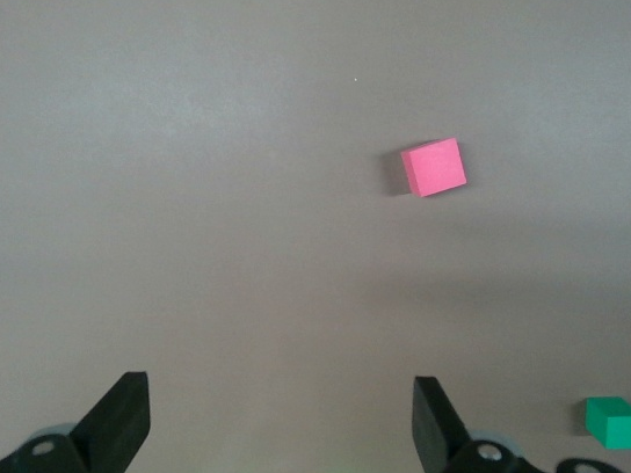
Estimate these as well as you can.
Prompt: Given 290mm, is the point at 546,212 nearer the camera than that? Write 1 for yes and 0 for no.
Response: 0

Prompt: How far off is the point at 341,36 from the point at 12,318? (Unit: mm) Leave out the unit.
Response: 632

Prompt: camera to the point at 341,36 distance pls
(Unit: mm) Leave out the unit.
Response: 587

Prompt: Give me the depth of the point at 616,414. (Unit: mm) Leave out the unit.
Response: 632

